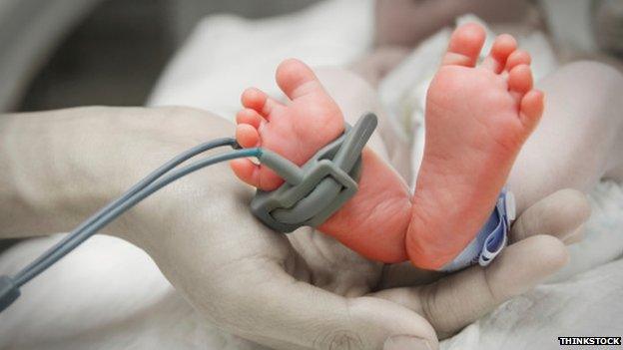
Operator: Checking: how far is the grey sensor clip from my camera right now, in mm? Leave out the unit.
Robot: 299
